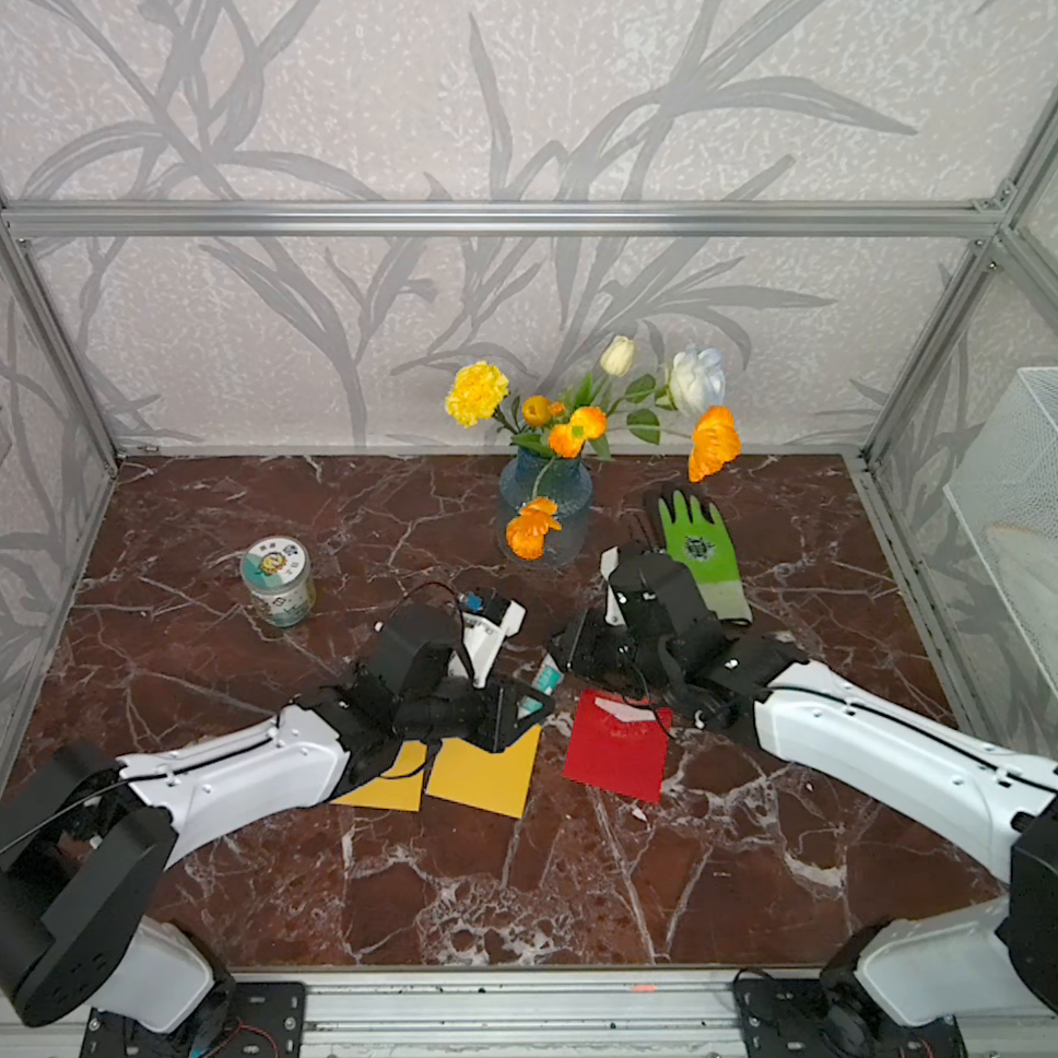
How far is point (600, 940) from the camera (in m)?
0.80
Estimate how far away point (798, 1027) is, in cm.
74.3
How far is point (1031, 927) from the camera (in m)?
0.44
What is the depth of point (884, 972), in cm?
61.7
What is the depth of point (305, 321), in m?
1.09
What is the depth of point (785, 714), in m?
0.57
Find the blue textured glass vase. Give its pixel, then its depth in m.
(565, 481), 1.014 m
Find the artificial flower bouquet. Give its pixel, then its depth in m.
(692, 400), 0.832 m
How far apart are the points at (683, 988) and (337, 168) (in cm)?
95.1
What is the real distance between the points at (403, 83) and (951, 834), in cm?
84.4
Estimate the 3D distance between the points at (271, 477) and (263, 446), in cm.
8.5
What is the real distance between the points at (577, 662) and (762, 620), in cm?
41.4
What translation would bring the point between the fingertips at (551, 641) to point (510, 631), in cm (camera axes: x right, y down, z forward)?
-4.8, -2.1, -7.6
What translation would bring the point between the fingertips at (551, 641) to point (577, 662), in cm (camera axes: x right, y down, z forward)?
1.2, 0.4, -10.8
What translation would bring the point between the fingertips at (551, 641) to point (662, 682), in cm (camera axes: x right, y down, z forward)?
7.3, 0.9, -17.7
